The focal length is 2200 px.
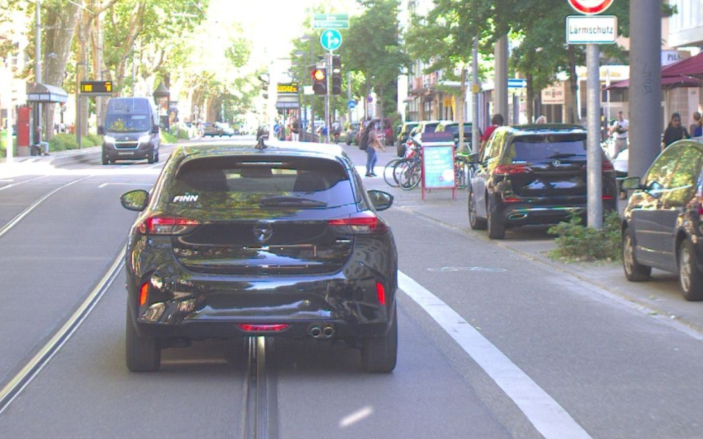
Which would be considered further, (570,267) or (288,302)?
(570,267)

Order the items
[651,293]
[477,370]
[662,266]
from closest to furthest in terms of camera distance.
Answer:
[477,370] → [651,293] → [662,266]

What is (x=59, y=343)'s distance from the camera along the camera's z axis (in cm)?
1565

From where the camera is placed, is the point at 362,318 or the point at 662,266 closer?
the point at 362,318

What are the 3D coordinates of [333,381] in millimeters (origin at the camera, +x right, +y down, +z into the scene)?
(-113, 980, 13372)

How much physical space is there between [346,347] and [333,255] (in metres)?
0.81

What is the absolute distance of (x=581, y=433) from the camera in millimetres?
11381

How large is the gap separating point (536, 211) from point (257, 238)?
1713 centimetres

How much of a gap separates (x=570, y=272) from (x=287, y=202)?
11.3 meters

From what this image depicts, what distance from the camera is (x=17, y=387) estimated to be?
13.1m

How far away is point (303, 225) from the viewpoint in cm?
1287

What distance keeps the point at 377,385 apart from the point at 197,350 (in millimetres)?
1104

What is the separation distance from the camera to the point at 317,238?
12.9 metres

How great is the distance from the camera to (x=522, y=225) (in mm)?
30140

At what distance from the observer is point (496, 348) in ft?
51.3

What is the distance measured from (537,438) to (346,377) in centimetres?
243

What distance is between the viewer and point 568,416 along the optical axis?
12.1m

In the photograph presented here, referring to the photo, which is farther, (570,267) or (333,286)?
(570,267)

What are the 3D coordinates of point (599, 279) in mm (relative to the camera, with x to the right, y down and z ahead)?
(2566, 622, 22873)

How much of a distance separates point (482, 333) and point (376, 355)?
352cm

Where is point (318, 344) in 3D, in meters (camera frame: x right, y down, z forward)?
(-0.19, 0.72, 12.83)

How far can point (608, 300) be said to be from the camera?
20201 millimetres

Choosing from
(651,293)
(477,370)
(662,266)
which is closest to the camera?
(477,370)
